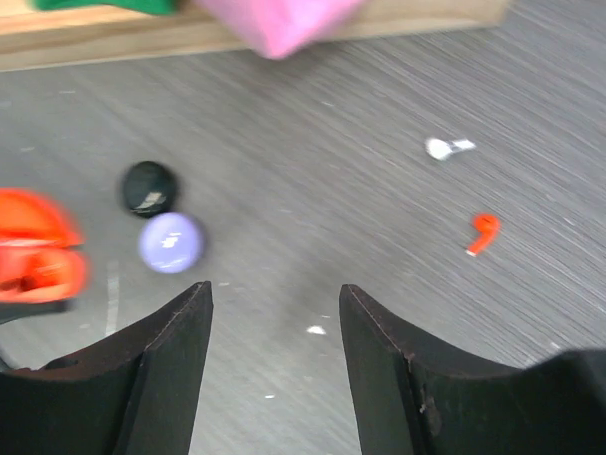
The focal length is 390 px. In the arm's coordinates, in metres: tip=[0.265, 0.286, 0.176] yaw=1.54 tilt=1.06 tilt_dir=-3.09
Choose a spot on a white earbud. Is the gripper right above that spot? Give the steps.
White earbud: at (440, 149)
Where the gripper would land: (308, 303)
Gap right in the picture ≈ 0.105 m
Gap up in the picture ≈ 0.114 m
Picture right, in the arm's axes = (cos(yaw), sin(yaw)) = (cos(1.54), sin(1.54)) = (0.031, 1.000)
Picture up, in the arm's axes = (-sin(yaw), cos(yaw)) = (-1.000, 0.031)
Move = gap right × picture right + gap up × picture up = 0.105 × (0.031, 1.000) + 0.114 × (-1.000, 0.031) = (-0.111, 0.109) m
Target = tip + move = (0.265, 0.286) + (-0.111, 0.109) = (0.154, 0.395) m
Distance to move = √((-0.111)² + 0.109²) = 0.156 m
Lined up (within 0.02 m)? 0.156 ≥ 0.02, so no
